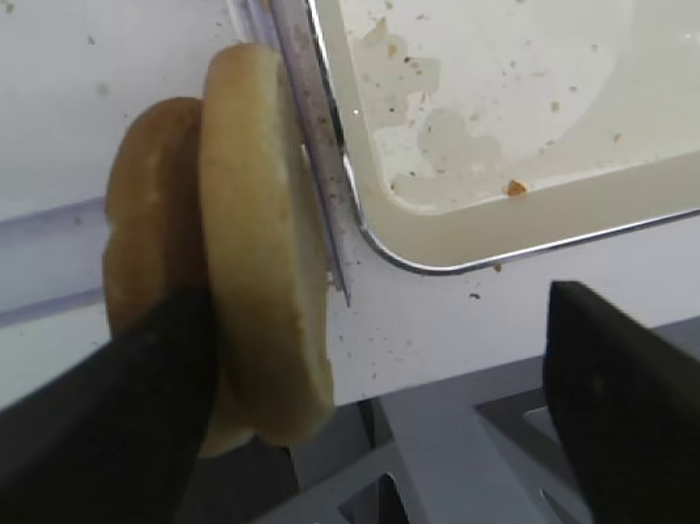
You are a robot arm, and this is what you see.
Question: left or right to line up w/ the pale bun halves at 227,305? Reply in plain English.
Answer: Relative to the gripper, the pale bun halves at 227,305 are on the left.

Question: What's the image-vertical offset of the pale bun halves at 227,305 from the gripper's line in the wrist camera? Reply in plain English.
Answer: In the wrist view, the vertical jog that puts the tool tip in line with the pale bun halves at 227,305 is 0.006m up.

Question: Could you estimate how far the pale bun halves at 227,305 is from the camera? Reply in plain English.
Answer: The depth at the pale bun halves at 227,305 is 0.117m.

